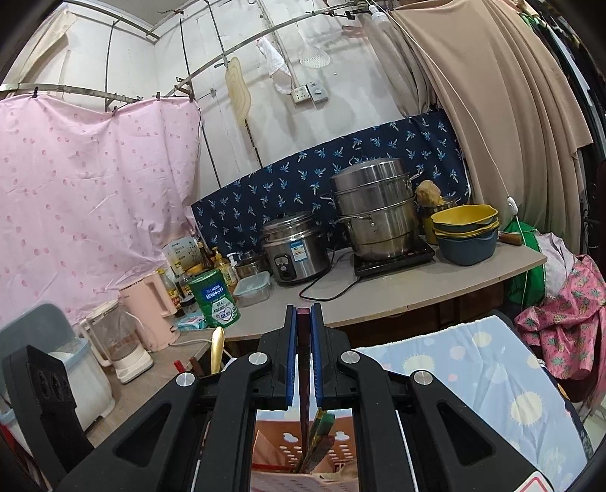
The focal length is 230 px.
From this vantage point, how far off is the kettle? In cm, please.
60.9 centimeters.
